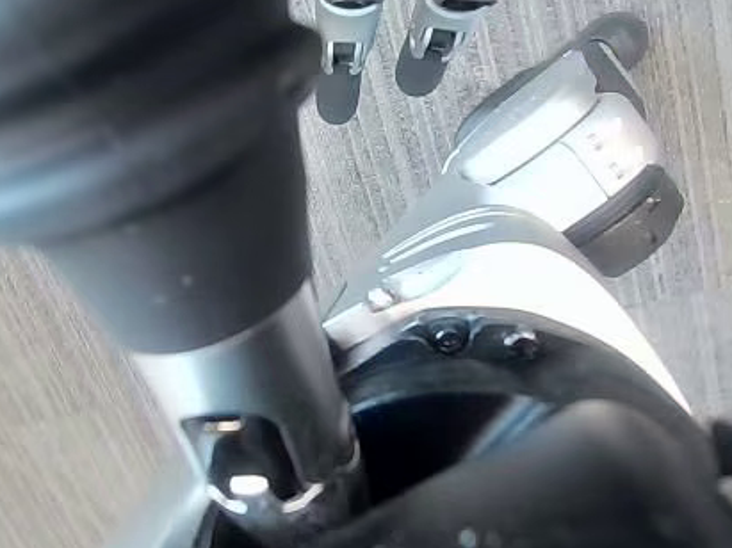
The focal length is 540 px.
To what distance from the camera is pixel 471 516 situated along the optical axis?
0.210ft

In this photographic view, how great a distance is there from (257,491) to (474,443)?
37mm

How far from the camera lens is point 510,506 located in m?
0.064

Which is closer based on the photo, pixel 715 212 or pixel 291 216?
pixel 291 216

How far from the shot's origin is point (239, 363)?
0.068 metres

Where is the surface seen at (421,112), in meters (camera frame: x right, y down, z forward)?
(0.056, -0.171, 0.587)

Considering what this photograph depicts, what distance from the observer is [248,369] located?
0.068 metres

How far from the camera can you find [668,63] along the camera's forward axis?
54.5 cm

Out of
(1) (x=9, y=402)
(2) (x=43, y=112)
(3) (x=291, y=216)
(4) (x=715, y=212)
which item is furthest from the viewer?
(1) (x=9, y=402)

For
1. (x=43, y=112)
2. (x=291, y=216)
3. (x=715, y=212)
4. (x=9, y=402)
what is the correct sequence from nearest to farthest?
(x=43, y=112)
(x=291, y=216)
(x=715, y=212)
(x=9, y=402)

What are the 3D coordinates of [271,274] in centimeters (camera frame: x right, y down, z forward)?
(-1.2, 0.0, 6.8)

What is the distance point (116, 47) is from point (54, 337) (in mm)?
849

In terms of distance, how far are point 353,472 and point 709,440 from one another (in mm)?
46

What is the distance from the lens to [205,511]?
75mm

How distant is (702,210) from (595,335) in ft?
1.785

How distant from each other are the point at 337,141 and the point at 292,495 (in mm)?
563

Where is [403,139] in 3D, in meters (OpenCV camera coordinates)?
(0.039, -0.146, 0.598)

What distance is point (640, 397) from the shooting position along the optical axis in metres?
0.092

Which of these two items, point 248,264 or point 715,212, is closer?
point 248,264

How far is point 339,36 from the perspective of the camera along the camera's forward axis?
6.88 inches

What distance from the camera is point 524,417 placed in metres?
0.091
